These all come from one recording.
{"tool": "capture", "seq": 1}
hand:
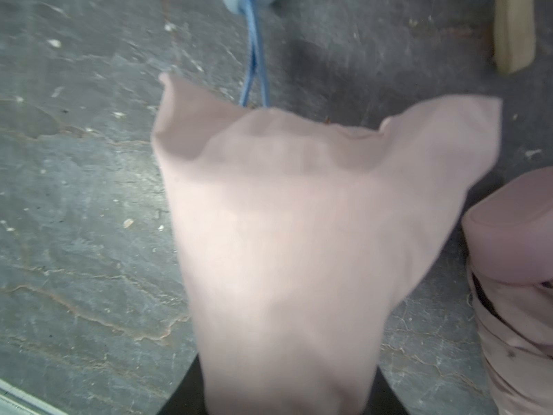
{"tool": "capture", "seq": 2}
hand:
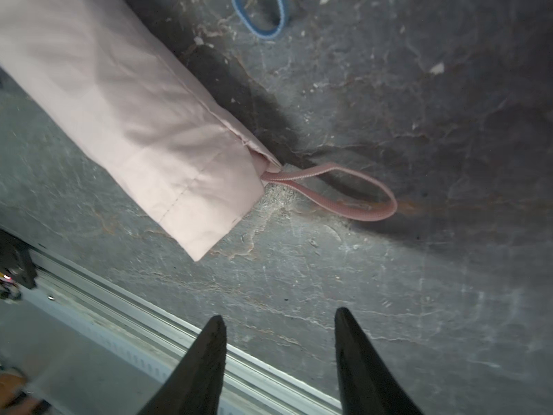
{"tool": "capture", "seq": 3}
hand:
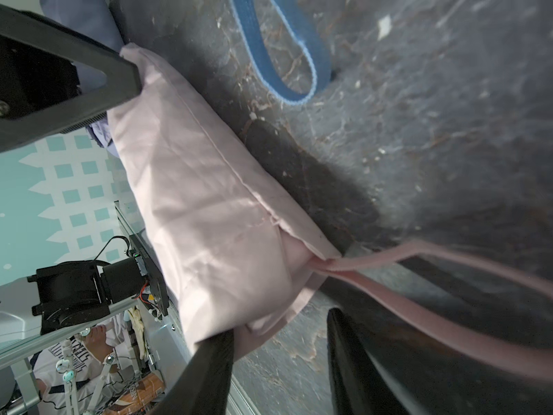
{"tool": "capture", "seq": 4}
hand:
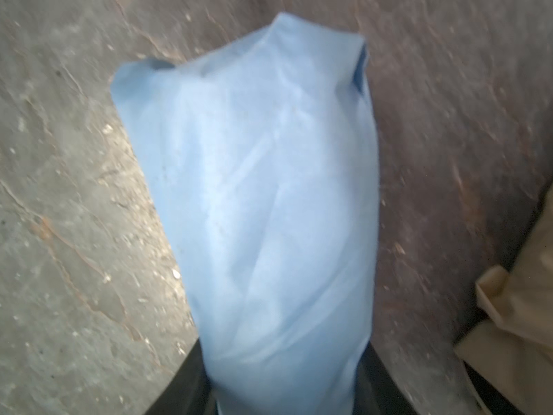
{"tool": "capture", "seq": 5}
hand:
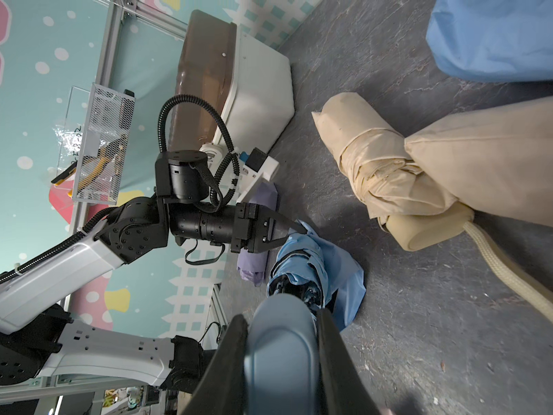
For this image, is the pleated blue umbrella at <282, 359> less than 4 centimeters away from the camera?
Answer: No
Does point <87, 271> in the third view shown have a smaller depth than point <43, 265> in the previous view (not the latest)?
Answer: No
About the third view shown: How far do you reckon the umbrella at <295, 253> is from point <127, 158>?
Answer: 9.6 centimeters
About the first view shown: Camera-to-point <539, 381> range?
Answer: 10.1 centimeters
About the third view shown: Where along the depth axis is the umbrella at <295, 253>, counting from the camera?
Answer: 8.5 centimeters
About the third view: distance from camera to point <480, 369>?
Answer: 6.8 centimeters
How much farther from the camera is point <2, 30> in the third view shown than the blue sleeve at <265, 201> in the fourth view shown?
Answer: 4.9 centimeters
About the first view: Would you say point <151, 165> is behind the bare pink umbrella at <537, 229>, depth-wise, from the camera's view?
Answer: Yes
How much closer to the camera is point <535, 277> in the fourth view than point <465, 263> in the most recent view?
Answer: 7.8 centimeters
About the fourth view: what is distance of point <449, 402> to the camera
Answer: 12.3 centimeters
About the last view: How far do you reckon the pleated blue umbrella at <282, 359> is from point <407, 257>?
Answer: 18.6 centimeters
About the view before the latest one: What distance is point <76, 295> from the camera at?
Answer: 13.2 centimeters
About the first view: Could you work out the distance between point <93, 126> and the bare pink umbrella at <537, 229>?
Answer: 20.4 centimeters
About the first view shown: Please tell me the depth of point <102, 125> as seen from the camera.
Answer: 12.3 centimeters
